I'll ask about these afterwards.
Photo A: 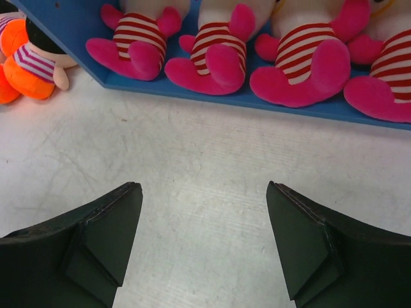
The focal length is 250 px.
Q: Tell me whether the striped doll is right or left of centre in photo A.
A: right
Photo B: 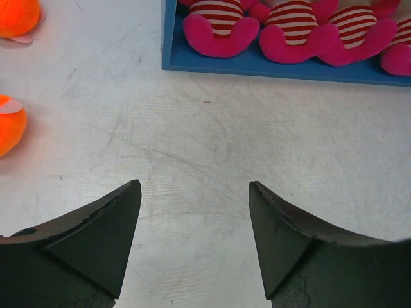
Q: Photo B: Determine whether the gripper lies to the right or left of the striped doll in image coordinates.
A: left
